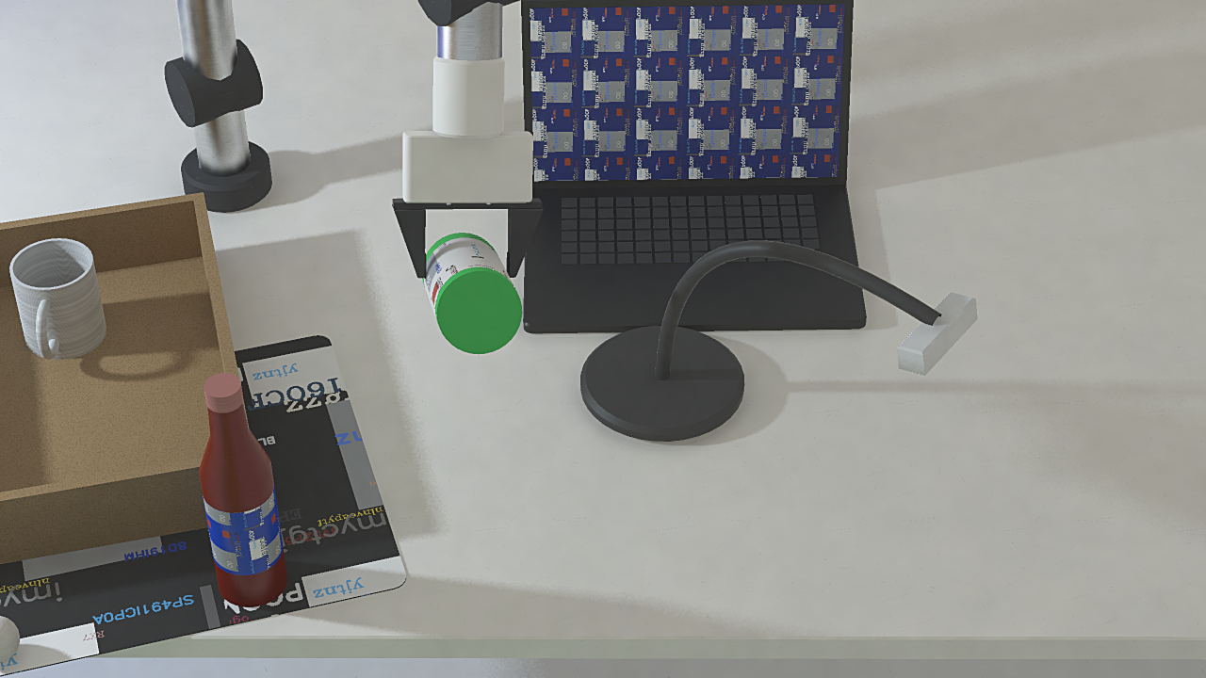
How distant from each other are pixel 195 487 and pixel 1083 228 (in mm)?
962

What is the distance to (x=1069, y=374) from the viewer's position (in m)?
2.207

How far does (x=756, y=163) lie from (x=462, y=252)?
576 mm

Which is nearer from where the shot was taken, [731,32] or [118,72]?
[731,32]

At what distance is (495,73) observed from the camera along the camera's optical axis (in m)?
1.898

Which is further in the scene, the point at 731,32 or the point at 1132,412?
the point at 731,32

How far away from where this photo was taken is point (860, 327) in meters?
2.256

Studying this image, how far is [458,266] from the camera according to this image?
73.85 inches

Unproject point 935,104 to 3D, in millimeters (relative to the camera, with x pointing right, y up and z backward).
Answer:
(369, 260, -2551)

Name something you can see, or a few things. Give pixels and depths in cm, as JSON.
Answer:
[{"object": "bottle", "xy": [471, 294], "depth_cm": 185.2}, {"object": "laptop", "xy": [687, 161], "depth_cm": 240.7}]

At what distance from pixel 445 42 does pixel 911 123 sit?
788 mm

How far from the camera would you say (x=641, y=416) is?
2139mm

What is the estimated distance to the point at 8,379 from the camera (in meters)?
2.206

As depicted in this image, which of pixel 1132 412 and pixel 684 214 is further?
pixel 684 214

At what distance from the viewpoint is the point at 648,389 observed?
2.168 metres

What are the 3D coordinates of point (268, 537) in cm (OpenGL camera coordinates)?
(-28.3, -16.8, -194.2)

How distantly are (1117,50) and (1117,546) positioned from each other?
802 mm

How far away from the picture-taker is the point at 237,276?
233.0 cm
